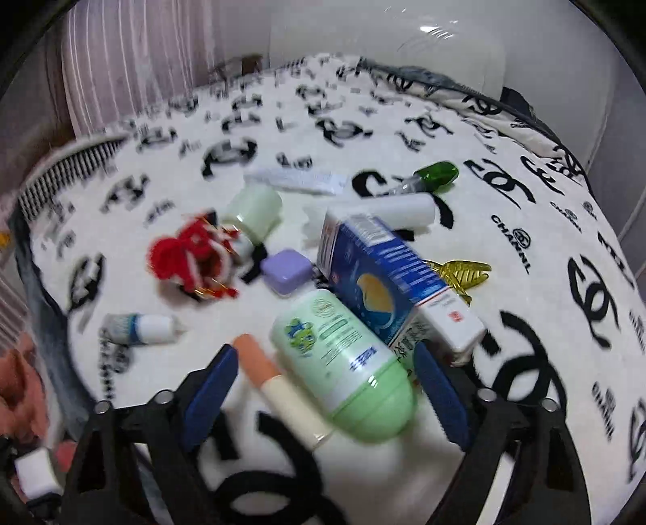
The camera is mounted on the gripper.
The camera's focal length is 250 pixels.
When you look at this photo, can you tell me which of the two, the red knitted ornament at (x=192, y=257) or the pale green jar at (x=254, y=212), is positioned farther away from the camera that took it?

pale green jar

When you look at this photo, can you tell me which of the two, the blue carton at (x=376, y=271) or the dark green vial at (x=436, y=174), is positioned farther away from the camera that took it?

dark green vial

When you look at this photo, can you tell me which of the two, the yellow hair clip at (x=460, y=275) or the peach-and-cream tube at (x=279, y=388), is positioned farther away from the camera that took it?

yellow hair clip

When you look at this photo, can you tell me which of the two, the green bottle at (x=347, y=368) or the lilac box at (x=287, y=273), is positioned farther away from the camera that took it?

lilac box

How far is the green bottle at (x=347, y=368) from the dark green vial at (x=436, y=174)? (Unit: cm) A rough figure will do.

23

